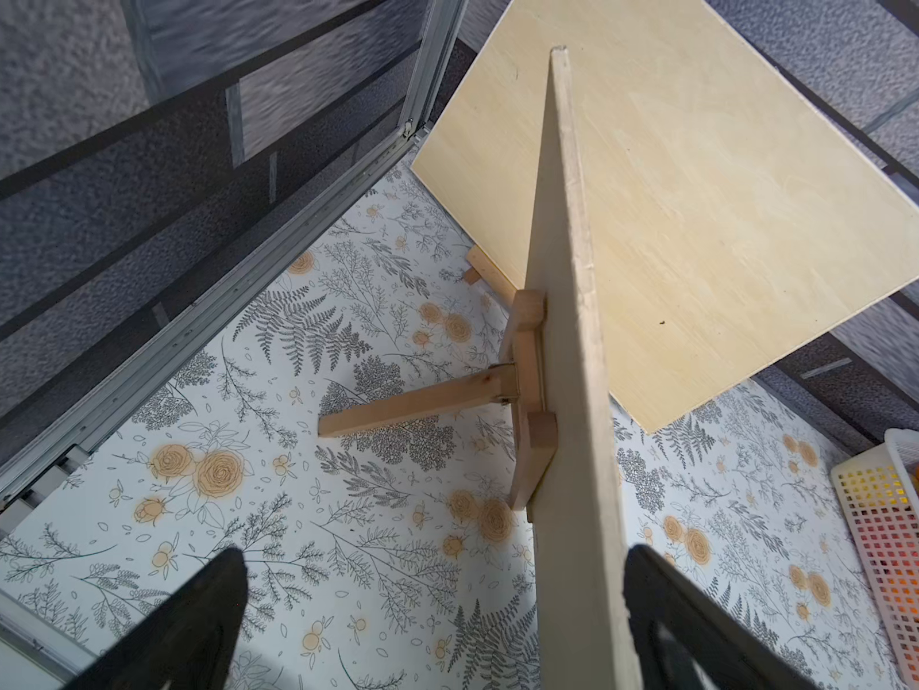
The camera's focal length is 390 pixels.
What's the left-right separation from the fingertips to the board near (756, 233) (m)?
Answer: Right 0.315 meters
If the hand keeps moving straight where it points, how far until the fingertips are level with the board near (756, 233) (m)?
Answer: ~0.316 meters
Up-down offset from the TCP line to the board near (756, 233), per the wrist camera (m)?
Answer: Up 0.007 meters
